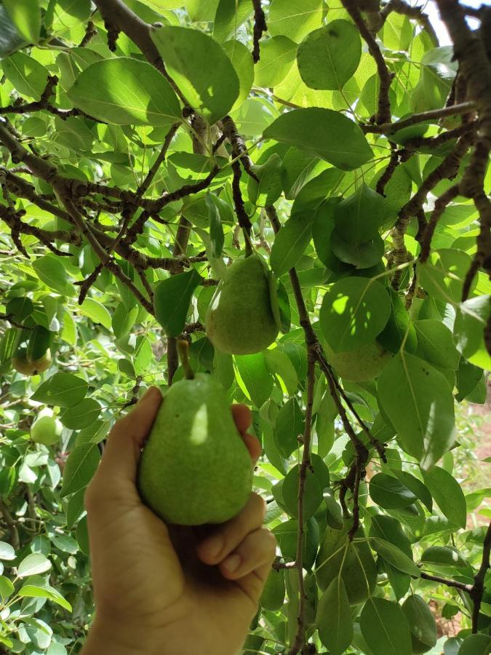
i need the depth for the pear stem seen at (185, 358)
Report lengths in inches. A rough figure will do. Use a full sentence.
From where the picture was taken, the pear stem seen at (185, 358) is about 21 in away.
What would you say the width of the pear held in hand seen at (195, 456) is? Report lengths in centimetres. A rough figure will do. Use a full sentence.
The breadth of the pear held in hand seen at (195, 456) is about 6 cm.
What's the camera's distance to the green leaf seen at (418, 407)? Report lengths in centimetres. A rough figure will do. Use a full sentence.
From the lens, the green leaf seen at (418, 407) is about 51 cm away.
